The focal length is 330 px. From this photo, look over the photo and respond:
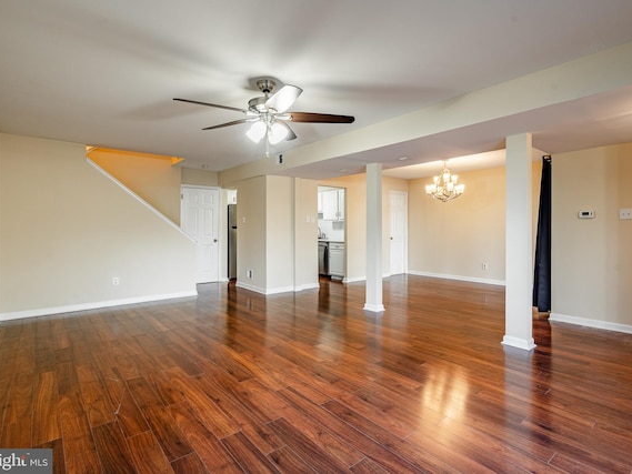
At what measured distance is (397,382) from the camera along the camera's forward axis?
2.62 meters

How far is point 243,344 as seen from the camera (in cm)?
354

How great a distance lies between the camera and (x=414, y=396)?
239cm

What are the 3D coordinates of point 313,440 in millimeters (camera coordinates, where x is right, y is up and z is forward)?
(-9, -1171, 1929)

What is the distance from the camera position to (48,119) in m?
3.96

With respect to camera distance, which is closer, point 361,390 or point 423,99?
point 361,390

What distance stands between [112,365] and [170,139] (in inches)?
119

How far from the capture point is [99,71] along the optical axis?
2.77m

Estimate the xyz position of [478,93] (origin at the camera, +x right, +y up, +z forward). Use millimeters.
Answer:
(1475, 1299, 2967)

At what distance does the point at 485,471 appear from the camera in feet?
5.34

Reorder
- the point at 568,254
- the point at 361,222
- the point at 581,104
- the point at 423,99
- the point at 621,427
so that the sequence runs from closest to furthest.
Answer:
the point at 621,427 < the point at 581,104 < the point at 423,99 < the point at 568,254 < the point at 361,222

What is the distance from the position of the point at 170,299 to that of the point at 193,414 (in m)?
3.94

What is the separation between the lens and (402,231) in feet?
27.6

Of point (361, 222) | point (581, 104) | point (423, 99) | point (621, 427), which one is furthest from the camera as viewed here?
point (361, 222)

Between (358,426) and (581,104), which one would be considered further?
(581,104)

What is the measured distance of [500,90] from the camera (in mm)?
2824

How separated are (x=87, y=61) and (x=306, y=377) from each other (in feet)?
9.76

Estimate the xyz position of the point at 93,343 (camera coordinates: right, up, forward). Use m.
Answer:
(-2.35, -1.13, 3.67)

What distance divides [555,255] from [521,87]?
2746 mm

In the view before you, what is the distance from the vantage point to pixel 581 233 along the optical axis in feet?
13.7

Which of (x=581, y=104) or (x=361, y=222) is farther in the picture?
(x=361, y=222)

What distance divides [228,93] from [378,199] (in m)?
2.51

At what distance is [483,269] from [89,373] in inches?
269
